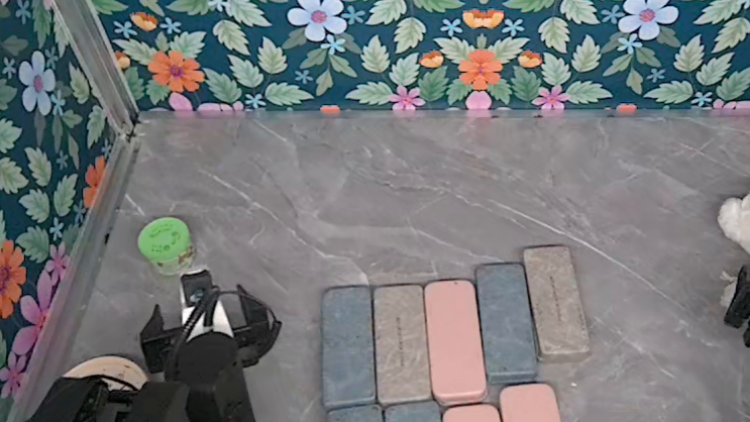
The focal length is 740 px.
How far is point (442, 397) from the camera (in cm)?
89.5
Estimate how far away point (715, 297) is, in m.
1.002
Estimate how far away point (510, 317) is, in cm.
95.1
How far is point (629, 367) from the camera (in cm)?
94.8
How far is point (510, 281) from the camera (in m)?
0.994
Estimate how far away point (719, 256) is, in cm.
105.4
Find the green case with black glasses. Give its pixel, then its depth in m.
(557, 315), 0.959 m
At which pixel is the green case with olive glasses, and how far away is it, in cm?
(505, 320), 94.8 cm
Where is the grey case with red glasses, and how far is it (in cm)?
(347, 346), 92.9 cm
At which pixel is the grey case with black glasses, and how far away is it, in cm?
(400, 310), 96.0 cm
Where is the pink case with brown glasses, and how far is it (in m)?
(453, 321), 0.953 m
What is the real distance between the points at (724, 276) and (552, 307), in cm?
26.0
